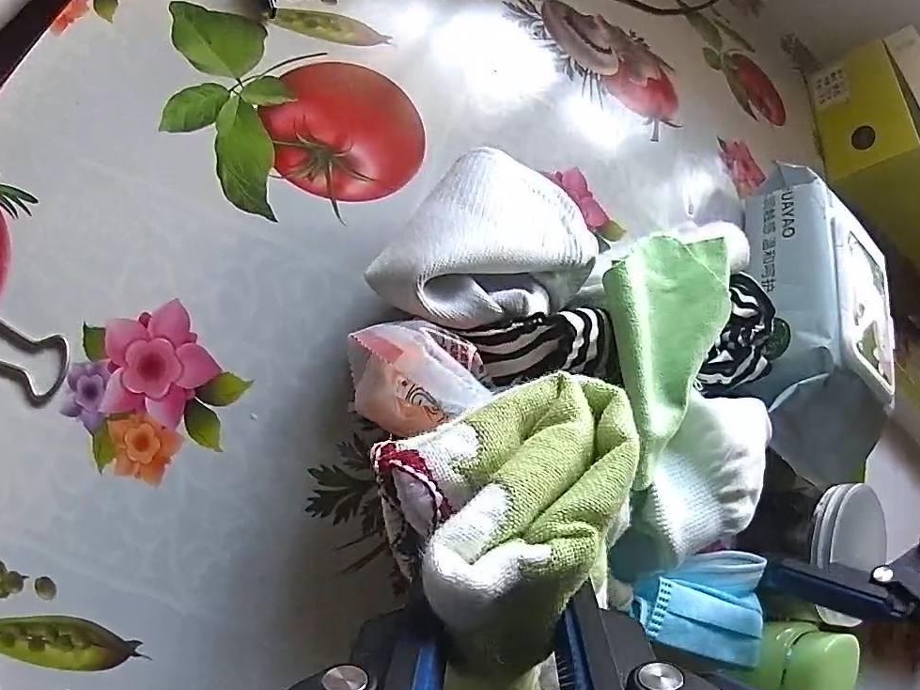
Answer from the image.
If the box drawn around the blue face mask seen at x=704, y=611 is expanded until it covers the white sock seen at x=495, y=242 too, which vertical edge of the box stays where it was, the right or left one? right
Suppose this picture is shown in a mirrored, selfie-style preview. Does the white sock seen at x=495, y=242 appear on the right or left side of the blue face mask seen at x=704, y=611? right
